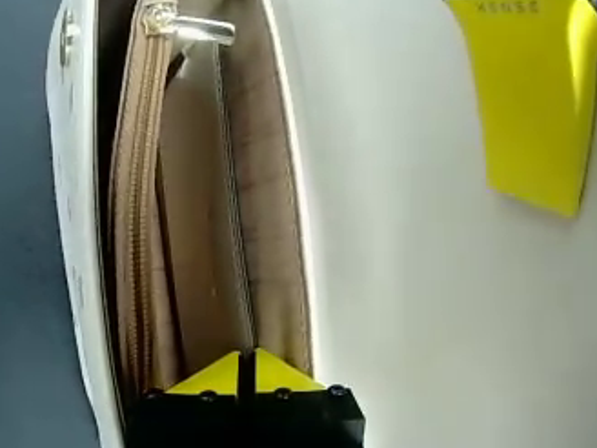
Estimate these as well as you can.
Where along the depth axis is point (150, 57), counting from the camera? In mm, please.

85 millimeters

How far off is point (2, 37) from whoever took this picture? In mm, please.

147 millimeters

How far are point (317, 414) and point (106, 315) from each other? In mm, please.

57 millimeters

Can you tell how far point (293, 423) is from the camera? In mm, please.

77 millimeters

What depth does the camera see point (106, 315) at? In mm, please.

86 millimeters

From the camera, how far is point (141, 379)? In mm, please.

91 millimeters

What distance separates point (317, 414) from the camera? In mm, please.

81 millimeters

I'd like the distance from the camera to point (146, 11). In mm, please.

83 millimeters

